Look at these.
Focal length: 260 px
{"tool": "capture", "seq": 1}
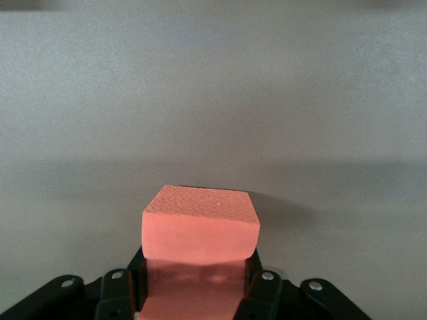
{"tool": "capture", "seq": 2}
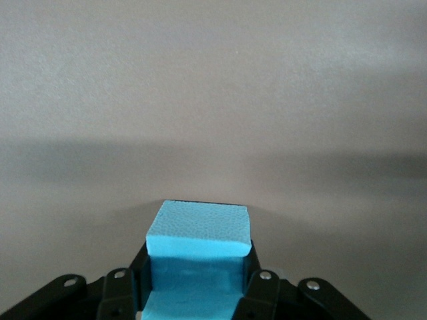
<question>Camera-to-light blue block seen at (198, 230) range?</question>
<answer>roughly 5.6 in</answer>
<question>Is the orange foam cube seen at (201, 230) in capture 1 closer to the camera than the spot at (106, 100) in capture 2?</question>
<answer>yep</answer>
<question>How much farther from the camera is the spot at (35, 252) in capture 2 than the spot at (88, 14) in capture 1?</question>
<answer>1.0 in</answer>
